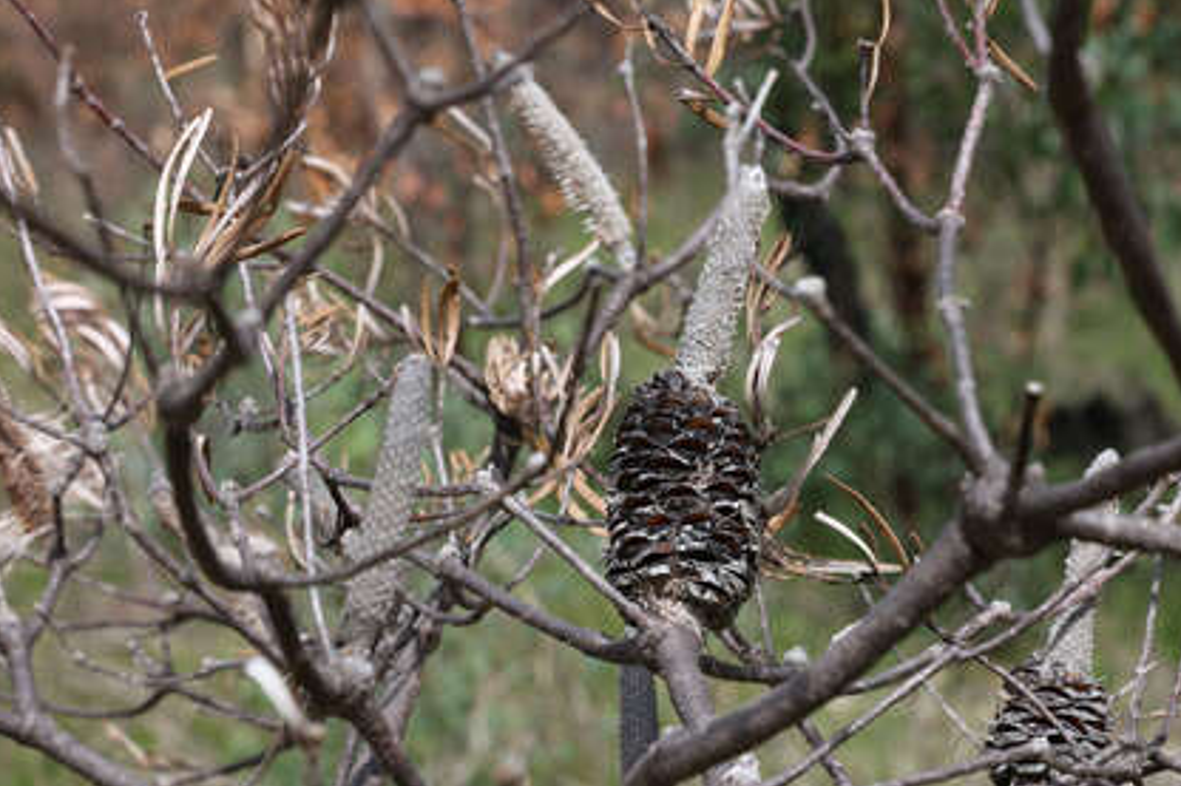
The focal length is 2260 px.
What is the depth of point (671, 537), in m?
0.75
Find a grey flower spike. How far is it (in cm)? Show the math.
Position in the image: (390, 500)
Endpoints: (356, 642), (421, 356)
Apparent size = √((421 − 356)² + (642 − 356)²) = 293 px
True size ≈ 9.4 cm
Depth = focal length × true size / apparent size = 2260 × 9.4 / 293 = 72.5 cm
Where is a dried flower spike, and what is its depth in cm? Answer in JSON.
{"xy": [1057, 685], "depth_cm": 77.4}
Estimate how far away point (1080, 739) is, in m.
0.76
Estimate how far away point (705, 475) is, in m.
0.76
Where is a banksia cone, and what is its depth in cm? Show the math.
Position in the image: (694, 449)
Endpoints: (671, 614), (739, 171)
Apparent size = √((739 − 671)² + (614 − 171)²) = 448 px
True size ≈ 15.0 cm
Depth = focal length × true size / apparent size = 2260 × 15.0 / 448 = 75.7 cm
